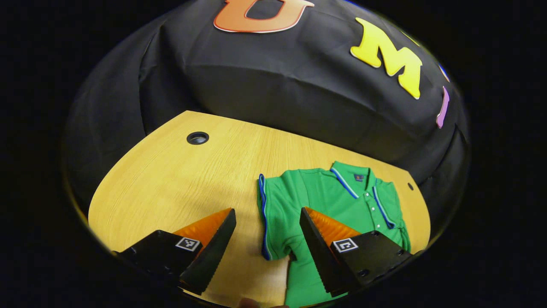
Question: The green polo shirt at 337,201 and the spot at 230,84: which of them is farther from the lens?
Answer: spot at 230,84

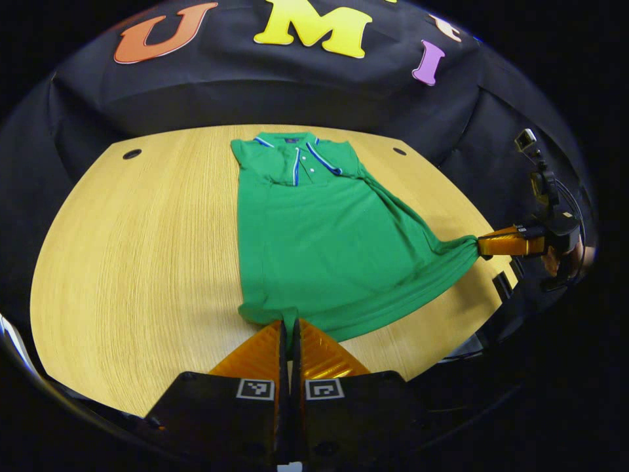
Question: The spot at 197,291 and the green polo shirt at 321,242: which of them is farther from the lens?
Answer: green polo shirt at 321,242

